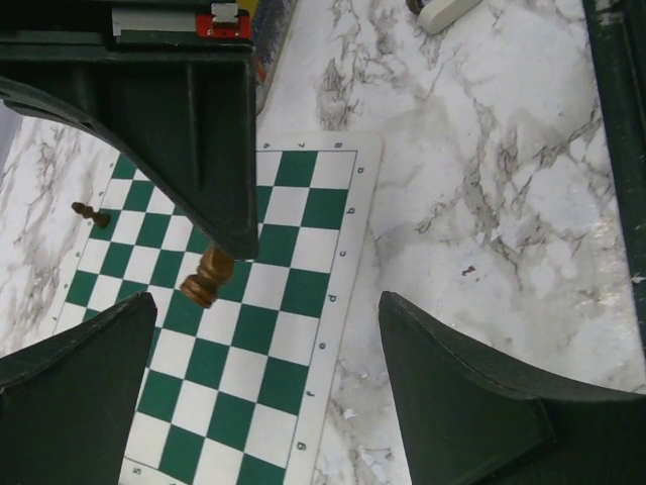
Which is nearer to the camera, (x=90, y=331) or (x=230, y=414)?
(x=90, y=331)

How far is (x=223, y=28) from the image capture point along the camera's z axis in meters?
0.156

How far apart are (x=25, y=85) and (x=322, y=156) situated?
27.3 centimetres

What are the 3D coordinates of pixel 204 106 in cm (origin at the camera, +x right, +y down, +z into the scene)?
(-4.7, -5.4, 17.1)

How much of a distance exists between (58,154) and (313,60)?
1.196ft

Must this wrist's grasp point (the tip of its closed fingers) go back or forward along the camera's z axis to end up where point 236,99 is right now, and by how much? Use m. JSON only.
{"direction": "forward", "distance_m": 0.024}

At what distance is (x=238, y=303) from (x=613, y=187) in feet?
0.945

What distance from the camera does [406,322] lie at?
4.70 inches

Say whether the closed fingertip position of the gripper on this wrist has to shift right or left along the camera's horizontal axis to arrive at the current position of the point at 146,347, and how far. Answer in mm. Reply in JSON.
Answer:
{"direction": "left", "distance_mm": 37}

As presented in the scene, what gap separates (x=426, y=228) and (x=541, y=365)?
0.392 ft

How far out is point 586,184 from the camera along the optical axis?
312 millimetres

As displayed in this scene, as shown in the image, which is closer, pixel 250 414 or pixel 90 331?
pixel 90 331

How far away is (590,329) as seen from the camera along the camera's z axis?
282 mm

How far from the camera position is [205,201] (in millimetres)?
177

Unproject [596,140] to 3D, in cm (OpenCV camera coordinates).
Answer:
(19.0, -7.1, 32.0)

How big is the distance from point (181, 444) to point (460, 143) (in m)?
0.330

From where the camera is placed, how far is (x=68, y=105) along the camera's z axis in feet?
0.489

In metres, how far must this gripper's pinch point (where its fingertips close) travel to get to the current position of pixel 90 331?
0.059

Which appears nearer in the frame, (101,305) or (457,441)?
(457,441)

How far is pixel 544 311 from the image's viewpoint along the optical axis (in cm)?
29.4

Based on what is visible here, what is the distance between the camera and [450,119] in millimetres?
366

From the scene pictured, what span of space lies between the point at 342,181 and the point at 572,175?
169 millimetres

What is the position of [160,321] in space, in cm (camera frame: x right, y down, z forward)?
(-15.1, 7.4, 39.4)

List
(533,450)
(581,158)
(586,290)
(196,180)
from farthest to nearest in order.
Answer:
(581,158)
(586,290)
(196,180)
(533,450)

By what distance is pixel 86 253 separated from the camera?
464 millimetres

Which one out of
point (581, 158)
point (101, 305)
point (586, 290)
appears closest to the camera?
point (586, 290)

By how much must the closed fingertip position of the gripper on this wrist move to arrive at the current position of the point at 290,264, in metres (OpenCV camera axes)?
(-0.009, -0.002, 0.221)
